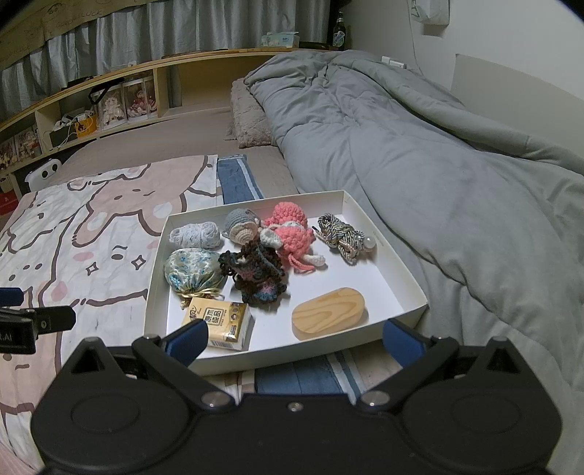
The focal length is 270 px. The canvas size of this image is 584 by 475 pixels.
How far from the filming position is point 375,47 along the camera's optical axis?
1016 millimetres

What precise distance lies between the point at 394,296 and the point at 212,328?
0.24 metres

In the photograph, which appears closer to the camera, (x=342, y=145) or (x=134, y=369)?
(x=134, y=369)

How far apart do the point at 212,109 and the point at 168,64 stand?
0.32 m

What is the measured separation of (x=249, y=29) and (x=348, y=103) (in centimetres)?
100.2

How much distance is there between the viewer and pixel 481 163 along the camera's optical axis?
1.279ft

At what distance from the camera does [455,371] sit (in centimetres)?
7.5

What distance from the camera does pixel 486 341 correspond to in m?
0.21

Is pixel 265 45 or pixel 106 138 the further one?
pixel 265 45

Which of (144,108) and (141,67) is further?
(144,108)

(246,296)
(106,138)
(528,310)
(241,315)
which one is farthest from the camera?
(106,138)

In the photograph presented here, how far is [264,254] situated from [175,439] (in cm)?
30.0

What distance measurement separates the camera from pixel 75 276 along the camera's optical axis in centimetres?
35.8

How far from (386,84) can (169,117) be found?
3.134 feet

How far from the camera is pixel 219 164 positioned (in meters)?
0.67

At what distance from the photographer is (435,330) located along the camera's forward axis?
0.27m

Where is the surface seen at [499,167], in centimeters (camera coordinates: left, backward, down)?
(-37.9, -39.0, -16.2)

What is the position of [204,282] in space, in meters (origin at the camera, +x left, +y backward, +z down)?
(0.121, -0.333, 0.037)

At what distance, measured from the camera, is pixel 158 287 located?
1.063 feet

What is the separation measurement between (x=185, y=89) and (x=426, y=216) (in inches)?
56.26

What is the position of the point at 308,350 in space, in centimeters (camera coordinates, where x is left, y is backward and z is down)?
(-1.0, -26.9, 10.1)

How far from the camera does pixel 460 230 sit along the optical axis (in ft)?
0.92

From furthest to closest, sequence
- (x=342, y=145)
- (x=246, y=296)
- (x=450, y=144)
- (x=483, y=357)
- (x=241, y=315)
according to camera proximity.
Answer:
(x=342, y=145), (x=450, y=144), (x=246, y=296), (x=241, y=315), (x=483, y=357)
